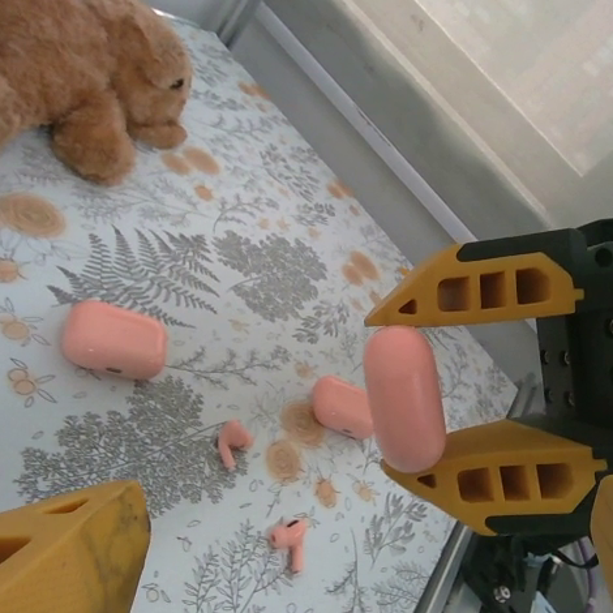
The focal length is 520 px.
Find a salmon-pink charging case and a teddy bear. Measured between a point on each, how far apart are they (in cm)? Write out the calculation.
Salmon-pink charging case: pixel (114, 339), depth ≈ 30.1 cm
Teddy bear: pixel (97, 71), depth ≈ 39.4 cm
Difference in the image plane ≈ 21.2 cm
Depth difference = 39.4 − 30.1 = 9.3 cm
Distance = √(difference in the image plane² + depth difference²) = √(21.2² + 9.3²) = 23.2 cm
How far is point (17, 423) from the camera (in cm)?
25.8
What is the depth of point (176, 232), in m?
0.432
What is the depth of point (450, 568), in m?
0.396
